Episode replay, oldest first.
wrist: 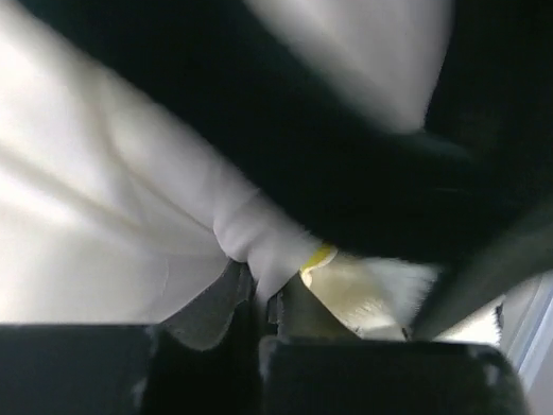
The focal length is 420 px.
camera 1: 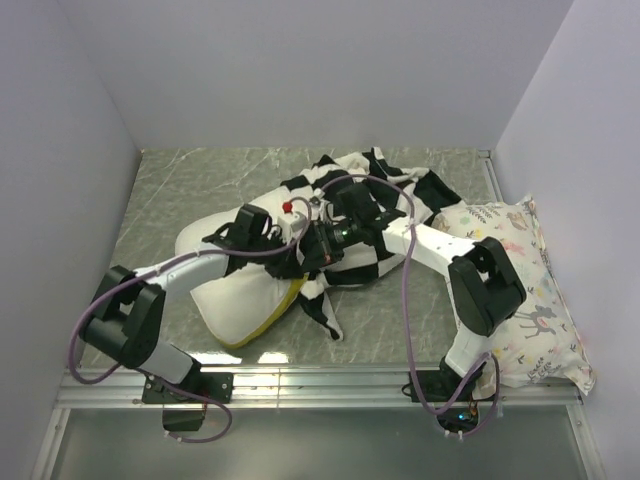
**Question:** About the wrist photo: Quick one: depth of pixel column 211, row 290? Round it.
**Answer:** 10 cm

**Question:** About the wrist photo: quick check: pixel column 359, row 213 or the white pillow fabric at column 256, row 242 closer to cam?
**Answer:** pixel column 359, row 213

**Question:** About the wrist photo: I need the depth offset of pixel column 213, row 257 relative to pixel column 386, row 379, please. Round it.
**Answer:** 13 cm

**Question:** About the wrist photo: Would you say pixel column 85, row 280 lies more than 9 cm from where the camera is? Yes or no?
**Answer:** yes

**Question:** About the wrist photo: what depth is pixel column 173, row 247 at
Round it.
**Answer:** 16 cm

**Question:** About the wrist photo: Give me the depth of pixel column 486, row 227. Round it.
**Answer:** 7 cm

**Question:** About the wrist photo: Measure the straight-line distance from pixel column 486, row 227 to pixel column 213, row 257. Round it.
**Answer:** 11 cm

